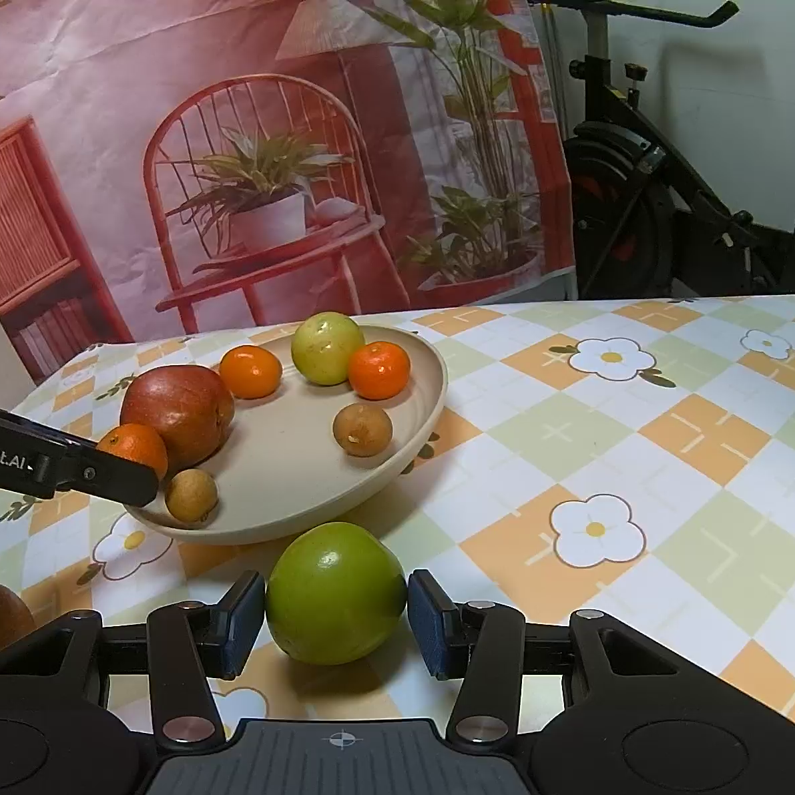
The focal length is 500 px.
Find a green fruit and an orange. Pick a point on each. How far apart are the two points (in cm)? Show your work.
Green fruit: at (334, 589), depth ≈ 13.6 cm
Orange: at (379, 368), depth ≈ 28.2 cm
Difference in the image plane ≈ 9.4 cm
Depth difference = 28.2 − 13.6 = 14.6 cm
Total distance = √(difference in the image plane² + depth difference²) = √(9.4² + 14.6²) = 17.4 cm
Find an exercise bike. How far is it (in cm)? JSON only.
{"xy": [635, 242], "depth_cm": 95.5}
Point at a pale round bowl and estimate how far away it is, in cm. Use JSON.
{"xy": [283, 474], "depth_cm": 26.7}
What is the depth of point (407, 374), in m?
0.284
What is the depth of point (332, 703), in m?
0.160
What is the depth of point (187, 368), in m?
0.285
